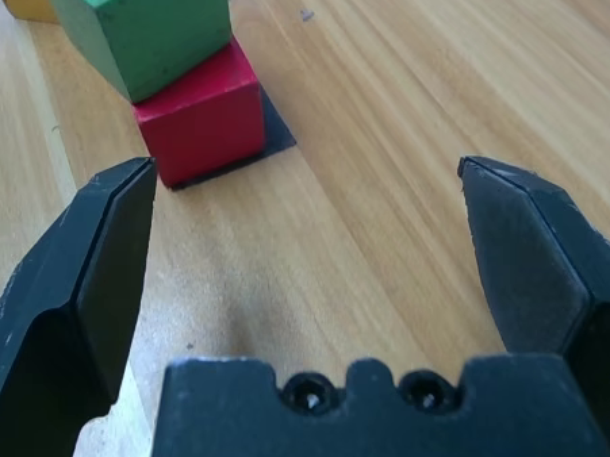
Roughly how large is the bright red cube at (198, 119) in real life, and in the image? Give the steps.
Real size ≈ 4.1 cm
Edges: (146, 146), (261, 89)
Size in the image = sqrt((261 - 146)^2 + (146 - 89)^2) = 128 px
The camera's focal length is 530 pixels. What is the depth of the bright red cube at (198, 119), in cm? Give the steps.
Depth = focal length * real size / size in the image = 530 * 4.1 / 128 = 17.0 cm
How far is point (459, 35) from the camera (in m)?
0.220
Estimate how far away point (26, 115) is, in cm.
21.6
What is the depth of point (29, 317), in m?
0.076
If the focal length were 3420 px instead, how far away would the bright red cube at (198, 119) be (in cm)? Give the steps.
Depth = focal length * real size / size in the image = 3420 * 4.1 / 128 = 109.5 cm
